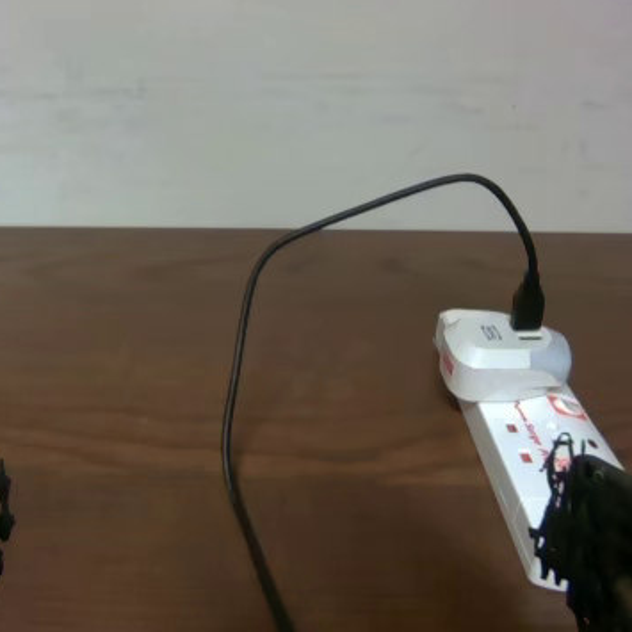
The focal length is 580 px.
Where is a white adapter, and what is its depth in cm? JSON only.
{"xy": [504, 365], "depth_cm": 32.4}
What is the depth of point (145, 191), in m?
0.612
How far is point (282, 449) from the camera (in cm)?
33.5
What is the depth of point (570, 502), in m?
0.085
